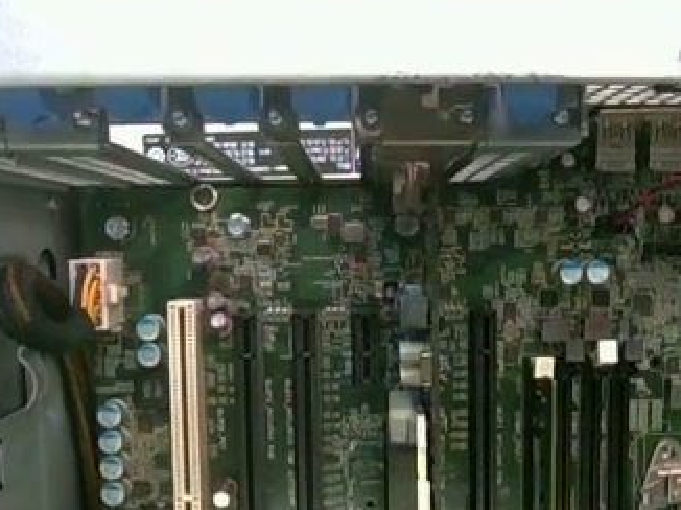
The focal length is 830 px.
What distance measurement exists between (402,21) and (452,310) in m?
0.16

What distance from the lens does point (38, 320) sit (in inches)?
9.02

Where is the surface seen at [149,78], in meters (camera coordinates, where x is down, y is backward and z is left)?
(-0.029, -0.141, 0.031)

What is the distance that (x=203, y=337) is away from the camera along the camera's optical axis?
0.29m

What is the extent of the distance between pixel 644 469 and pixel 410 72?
0.20 metres

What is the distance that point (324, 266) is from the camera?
288 millimetres

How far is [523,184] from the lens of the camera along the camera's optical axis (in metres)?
0.29

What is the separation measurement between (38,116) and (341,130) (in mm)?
62

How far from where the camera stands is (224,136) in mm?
183

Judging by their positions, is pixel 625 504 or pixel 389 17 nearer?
pixel 389 17

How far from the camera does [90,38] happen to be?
0.14 meters

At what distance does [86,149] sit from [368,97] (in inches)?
2.46

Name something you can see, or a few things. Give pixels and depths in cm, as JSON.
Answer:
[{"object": "gpu", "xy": [404, 460], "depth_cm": 21.7}]

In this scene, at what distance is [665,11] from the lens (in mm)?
136

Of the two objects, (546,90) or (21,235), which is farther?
(21,235)

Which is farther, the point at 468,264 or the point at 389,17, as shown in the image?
the point at 468,264

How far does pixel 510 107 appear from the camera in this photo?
0.560 feet

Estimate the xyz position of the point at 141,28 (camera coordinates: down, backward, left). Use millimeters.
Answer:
(-37, -140, 32)
